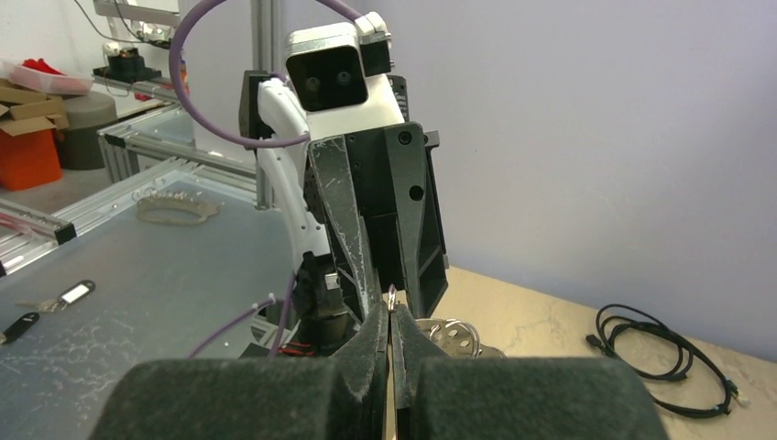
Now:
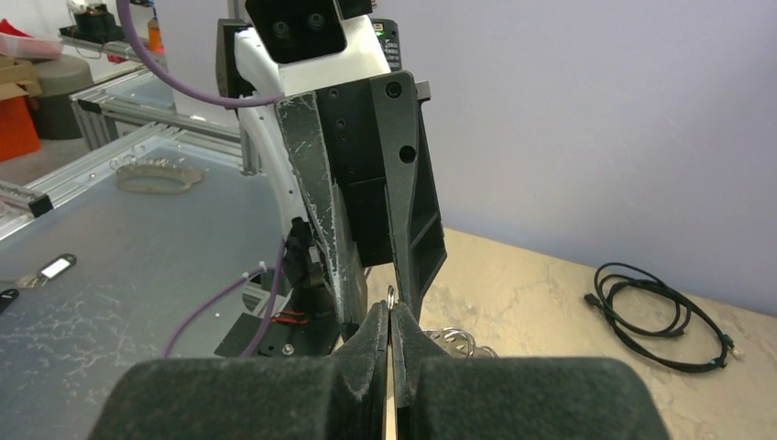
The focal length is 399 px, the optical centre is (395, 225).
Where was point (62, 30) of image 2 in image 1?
[96, 70]
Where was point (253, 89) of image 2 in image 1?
[272, 132]
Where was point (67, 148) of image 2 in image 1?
[87, 178]
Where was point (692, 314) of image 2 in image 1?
[694, 358]
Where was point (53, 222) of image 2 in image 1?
[75, 249]
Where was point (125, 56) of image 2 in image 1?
[150, 94]
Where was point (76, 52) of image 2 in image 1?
[105, 90]
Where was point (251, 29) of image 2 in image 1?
[274, 80]
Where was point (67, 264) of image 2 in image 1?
[86, 290]
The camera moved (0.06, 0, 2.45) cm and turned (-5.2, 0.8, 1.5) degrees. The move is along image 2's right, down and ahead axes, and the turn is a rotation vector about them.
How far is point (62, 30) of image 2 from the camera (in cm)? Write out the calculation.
In image 1: (96, 70)
Lens distortion: small
With the camera's turn undone = (96, 70) rotated by (5.2, -0.8, -1.5) degrees = (70, 33)
Parallax in x = 70 − 62 = 8 px, too small to triangulate
Depth ≈ 132.1 cm
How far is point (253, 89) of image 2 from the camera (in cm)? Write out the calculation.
In image 1: (272, 132)
Lens distortion: small
With the camera's turn undone = (272, 132) rotated by (5.2, -0.8, -1.5) degrees = (260, 96)
Parallax in x = 260 − 253 = 7 px, too small to triangulate
Depth ≈ 49.0 cm
